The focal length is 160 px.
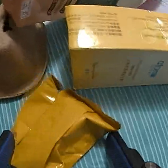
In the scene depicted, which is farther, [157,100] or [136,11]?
[157,100]

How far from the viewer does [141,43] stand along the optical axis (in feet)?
0.329

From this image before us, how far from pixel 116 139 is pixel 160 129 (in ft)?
0.169

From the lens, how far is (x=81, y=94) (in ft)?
0.447

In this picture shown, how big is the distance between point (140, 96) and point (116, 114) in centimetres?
2.9

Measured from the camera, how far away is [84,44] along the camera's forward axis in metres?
0.097

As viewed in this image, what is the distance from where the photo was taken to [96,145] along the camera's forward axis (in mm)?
121

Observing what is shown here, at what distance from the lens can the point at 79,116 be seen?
10.3 centimetres

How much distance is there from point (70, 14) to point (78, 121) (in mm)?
72

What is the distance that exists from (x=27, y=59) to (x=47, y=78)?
2.3 cm

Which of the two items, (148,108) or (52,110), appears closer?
(52,110)

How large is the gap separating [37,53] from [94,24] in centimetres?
5.7

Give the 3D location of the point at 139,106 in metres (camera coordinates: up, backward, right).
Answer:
(-0.019, -0.135, 0.048)

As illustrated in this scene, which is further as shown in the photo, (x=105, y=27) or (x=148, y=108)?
(x=148, y=108)

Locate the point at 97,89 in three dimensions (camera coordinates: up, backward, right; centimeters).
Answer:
(-0.5, -13.9, 1.2)

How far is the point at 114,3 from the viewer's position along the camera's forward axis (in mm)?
151

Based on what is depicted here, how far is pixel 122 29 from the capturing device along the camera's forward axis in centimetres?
10.4

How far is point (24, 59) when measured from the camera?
0.399ft

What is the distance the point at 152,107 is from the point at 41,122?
3.74 inches

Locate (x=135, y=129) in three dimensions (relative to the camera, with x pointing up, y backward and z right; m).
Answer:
(-0.037, -0.128, 0.044)

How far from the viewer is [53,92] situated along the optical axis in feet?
0.416
